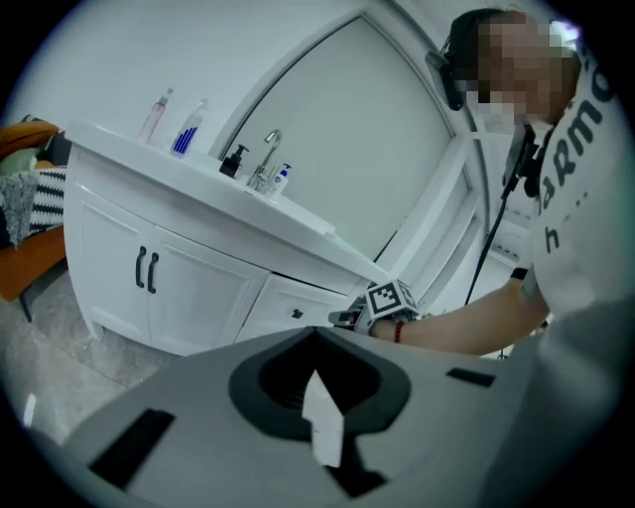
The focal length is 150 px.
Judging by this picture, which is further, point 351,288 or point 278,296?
point 351,288

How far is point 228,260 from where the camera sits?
1.043 ft

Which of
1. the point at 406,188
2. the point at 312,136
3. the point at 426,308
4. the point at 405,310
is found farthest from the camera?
the point at 426,308

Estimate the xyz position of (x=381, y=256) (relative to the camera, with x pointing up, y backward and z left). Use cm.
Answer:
(-2.3, -150.1, -67.2)

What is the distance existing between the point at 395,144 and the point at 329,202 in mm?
773

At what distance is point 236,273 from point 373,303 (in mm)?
315

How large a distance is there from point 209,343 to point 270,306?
0.283 metres

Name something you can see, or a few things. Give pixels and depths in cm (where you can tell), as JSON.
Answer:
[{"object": "vanity", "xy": [199, 289], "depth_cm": 32.1}, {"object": "counter", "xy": [130, 160]}, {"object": "drawer", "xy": [299, 309], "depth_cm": 46.6}, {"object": "faucet", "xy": [269, 160]}]

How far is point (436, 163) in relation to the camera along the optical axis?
1.226m

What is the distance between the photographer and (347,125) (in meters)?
0.821

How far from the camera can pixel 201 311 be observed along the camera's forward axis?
1.144 feet

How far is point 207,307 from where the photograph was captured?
1.150 ft

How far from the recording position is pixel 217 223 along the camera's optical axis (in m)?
0.274

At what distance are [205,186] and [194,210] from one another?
0.233 ft

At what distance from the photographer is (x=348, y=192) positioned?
1.070 m

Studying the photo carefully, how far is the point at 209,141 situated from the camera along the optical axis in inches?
19.29

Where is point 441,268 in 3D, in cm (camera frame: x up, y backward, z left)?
(-20.3, -179.4, -177.6)

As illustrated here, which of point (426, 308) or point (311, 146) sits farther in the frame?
point (426, 308)
